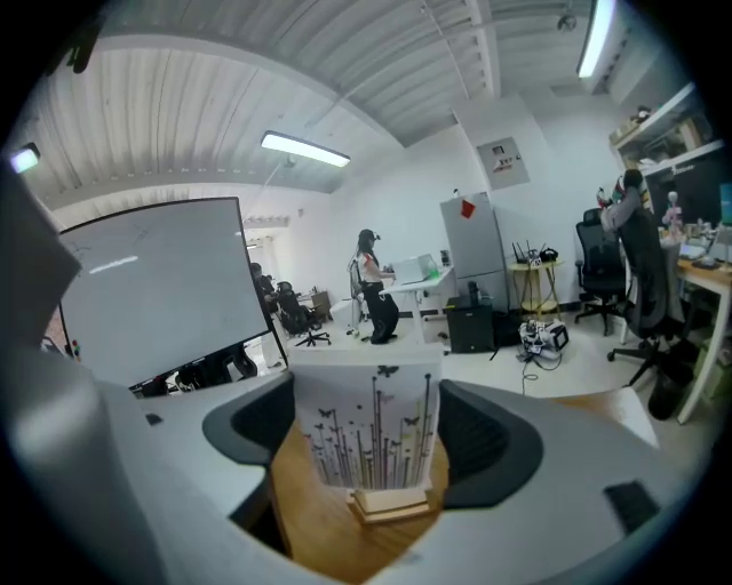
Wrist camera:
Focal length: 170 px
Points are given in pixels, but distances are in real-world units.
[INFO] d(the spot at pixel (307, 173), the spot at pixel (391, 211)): 1.7 metres
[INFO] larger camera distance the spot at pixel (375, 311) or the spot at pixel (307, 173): the spot at pixel (307, 173)
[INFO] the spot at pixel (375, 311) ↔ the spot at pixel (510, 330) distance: 1.5 metres
